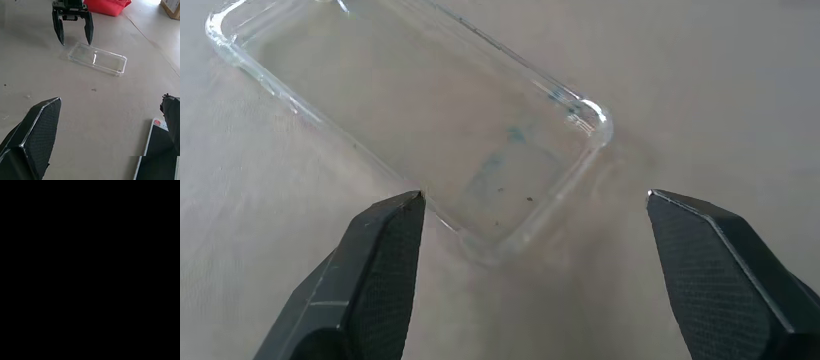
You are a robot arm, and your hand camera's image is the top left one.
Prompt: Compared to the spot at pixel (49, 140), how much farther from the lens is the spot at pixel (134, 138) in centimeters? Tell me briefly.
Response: It's 14.1 cm farther away.

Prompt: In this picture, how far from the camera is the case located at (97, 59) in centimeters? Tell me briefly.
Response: About 32.6 cm from the camera.

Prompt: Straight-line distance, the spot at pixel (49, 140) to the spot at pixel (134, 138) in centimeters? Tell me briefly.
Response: Best guess: 17.4 cm.

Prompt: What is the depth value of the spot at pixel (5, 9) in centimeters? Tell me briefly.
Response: Around 41.8 cm.

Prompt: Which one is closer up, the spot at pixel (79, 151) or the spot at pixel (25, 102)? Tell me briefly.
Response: The nearer one is the spot at pixel (79, 151).

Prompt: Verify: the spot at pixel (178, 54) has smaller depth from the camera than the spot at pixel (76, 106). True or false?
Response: false

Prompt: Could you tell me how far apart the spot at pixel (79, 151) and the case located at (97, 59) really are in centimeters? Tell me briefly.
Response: Estimated: 19.8 cm.

